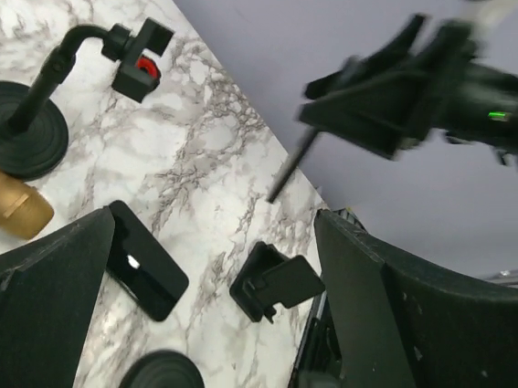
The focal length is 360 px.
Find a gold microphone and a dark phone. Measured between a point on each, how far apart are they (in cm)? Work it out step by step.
Gold microphone: pixel (19, 210), depth ~ 32.3 cm
Dark phone: pixel (149, 274), depth ~ 43.1 cm
Gap in the image plane ~ 13.0 cm
Depth gap = 43.1 - 32.3 = 10.8 cm
Straight-line distance = sqrt(gap in the image plane**2 + depth gap**2) = sqrt(13.0**2 + 10.8**2) = 16.9 cm
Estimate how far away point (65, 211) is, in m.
0.40
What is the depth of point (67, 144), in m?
0.41
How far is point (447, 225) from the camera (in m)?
0.76
